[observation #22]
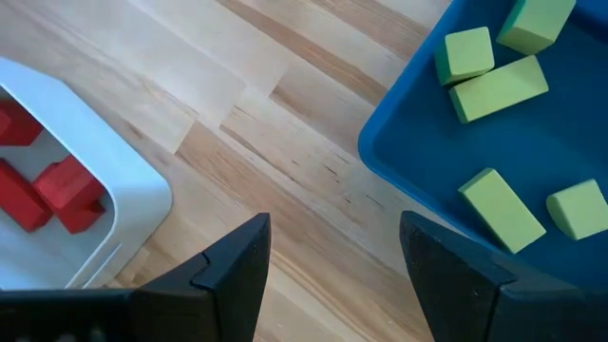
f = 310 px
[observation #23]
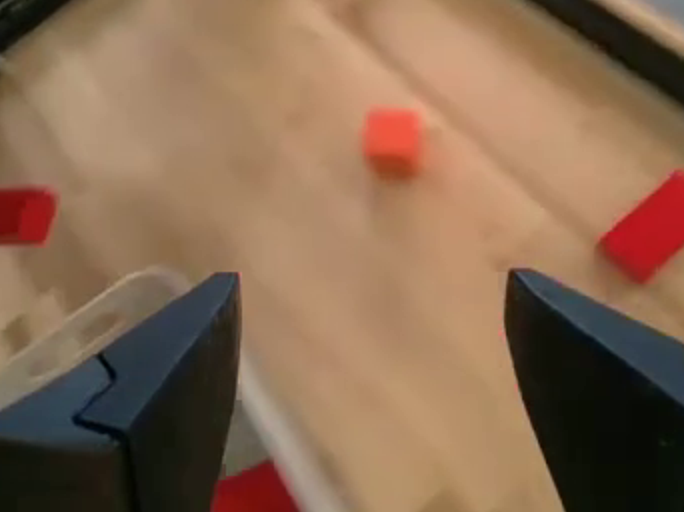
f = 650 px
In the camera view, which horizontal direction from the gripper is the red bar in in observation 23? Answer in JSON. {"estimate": "right"}
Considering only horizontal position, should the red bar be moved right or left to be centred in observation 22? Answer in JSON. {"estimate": "right"}
